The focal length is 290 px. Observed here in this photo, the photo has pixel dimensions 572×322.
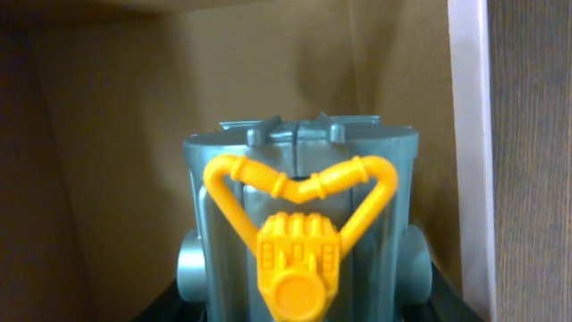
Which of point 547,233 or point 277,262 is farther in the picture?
point 547,233

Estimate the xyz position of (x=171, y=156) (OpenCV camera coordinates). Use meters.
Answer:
(-0.068, -0.002, 0.177)

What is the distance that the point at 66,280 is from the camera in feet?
0.555

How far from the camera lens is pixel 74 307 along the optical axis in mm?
172

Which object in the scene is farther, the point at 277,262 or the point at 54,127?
the point at 54,127

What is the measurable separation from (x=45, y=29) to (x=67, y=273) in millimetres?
142

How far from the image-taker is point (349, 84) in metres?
0.175

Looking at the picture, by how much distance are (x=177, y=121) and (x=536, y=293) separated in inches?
10.31

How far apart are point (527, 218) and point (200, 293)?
0.705ft

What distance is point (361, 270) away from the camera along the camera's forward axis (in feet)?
0.237

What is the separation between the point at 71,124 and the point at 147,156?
0.048 metres

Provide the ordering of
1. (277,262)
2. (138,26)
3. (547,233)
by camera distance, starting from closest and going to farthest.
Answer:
(277,262), (138,26), (547,233)

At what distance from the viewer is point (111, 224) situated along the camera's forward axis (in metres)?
0.181

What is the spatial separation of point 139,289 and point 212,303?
0.474ft

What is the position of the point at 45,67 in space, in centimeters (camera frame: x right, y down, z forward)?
(-13.8, -5.4, 16.7)

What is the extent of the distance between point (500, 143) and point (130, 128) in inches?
9.07

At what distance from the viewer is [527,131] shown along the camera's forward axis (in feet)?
0.597

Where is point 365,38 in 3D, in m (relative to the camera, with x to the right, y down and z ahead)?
(0.048, -0.070, 0.167)

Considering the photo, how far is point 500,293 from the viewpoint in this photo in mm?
194

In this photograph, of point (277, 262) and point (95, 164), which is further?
point (95, 164)

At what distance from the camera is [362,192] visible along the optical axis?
2.71 inches

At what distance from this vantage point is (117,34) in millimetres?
166

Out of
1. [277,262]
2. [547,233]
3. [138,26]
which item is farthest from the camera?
[547,233]
